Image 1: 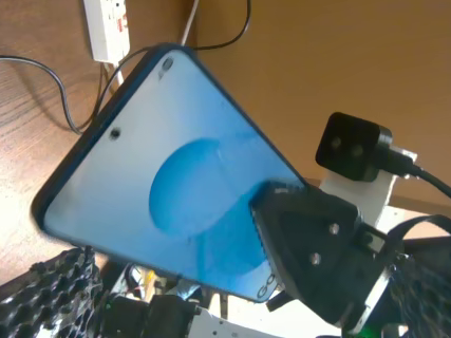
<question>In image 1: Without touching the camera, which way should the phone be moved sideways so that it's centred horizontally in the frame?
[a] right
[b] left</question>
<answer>a</answer>
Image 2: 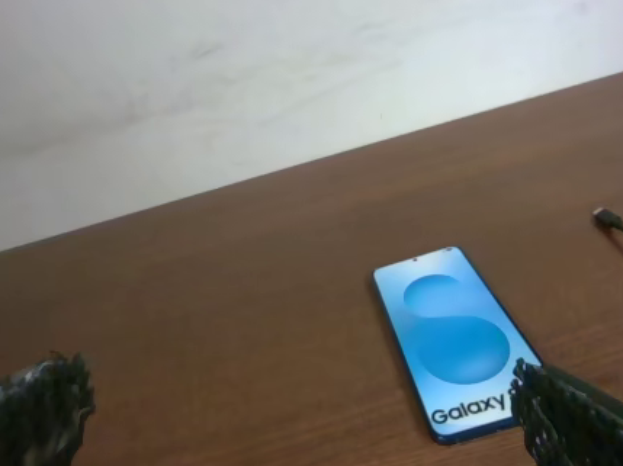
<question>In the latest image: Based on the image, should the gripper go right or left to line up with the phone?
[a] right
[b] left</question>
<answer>a</answer>
